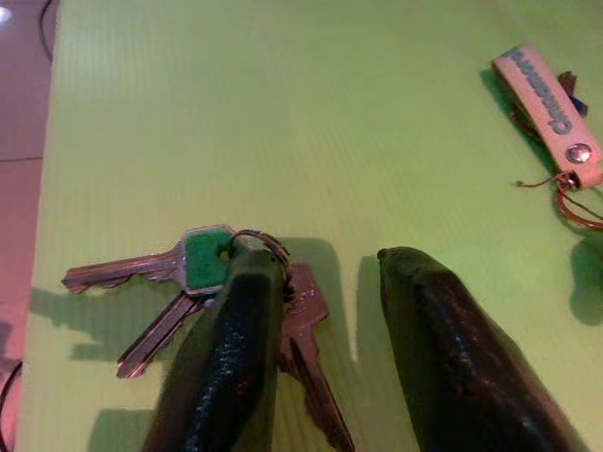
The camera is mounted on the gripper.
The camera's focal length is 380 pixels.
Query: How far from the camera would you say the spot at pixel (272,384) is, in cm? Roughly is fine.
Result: 8 centimeters.
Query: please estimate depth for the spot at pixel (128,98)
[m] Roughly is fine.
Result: 0.14 meters.
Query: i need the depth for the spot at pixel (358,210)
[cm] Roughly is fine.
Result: 12 centimeters.
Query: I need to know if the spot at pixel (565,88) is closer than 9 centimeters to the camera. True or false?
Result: False.
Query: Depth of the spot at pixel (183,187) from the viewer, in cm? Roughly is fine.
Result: 12 centimeters.
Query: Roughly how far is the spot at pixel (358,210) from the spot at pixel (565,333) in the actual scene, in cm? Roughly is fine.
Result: 7 centimeters.
